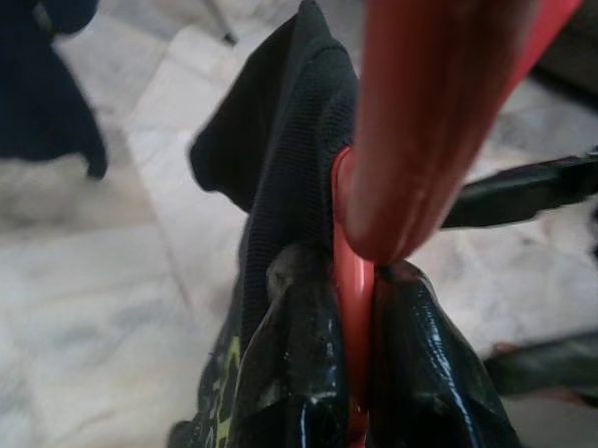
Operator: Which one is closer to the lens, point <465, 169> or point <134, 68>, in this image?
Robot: That would be point <465, 169>.
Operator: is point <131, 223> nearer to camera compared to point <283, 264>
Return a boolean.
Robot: False
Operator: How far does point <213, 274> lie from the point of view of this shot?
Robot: That's 0.81 m.
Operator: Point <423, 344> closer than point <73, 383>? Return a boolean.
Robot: True
